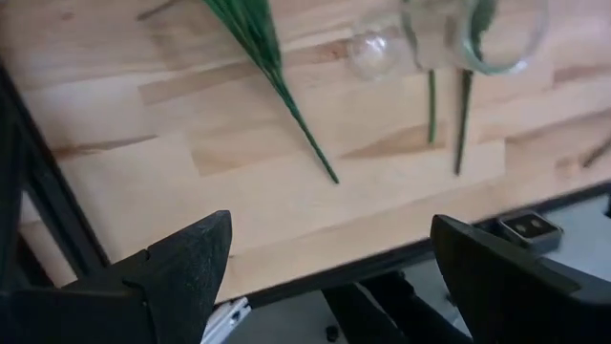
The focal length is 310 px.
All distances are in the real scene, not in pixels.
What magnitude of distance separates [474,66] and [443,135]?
0.234 ft

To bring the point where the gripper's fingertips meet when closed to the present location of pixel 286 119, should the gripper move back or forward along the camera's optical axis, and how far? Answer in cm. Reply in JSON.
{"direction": "forward", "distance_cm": 17.1}

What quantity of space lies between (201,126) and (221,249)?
195 millimetres

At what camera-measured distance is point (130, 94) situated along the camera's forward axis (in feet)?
0.82

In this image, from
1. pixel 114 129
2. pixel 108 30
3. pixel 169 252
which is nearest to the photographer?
pixel 169 252

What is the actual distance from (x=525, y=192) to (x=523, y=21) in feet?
0.62

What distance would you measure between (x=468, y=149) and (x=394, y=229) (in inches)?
4.58

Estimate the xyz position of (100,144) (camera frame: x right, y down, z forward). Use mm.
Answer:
(-173, -25, 256)

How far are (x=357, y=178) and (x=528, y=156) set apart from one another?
0.20 meters

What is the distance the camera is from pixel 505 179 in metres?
0.35

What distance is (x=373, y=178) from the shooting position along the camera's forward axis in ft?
1.04

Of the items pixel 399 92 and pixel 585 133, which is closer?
pixel 399 92

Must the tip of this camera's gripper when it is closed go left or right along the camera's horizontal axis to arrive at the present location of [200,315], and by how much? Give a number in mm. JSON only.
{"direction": "left", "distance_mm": 39}

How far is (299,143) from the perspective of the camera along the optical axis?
290 millimetres

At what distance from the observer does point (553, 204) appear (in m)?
0.38

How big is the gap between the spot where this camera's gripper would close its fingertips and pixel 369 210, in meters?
0.23

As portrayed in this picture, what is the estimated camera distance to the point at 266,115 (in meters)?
0.28

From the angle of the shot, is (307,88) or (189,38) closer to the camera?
(189,38)

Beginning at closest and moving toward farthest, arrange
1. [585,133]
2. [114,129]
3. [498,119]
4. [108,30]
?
[108,30] → [114,129] → [498,119] → [585,133]

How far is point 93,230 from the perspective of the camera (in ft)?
0.91

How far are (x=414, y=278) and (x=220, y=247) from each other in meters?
1.58

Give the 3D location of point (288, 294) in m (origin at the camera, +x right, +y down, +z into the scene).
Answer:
(-0.021, 0.134, 0.344)

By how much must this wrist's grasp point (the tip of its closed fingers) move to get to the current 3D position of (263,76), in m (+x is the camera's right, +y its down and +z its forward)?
(-0.047, -0.103, 0.155)

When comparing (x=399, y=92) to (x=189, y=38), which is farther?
(x=399, y=92)

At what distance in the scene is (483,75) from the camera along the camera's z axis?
304 mm

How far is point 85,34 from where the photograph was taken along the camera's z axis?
0.23 m

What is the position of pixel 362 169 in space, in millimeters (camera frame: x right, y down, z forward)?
(55, -5, 311)
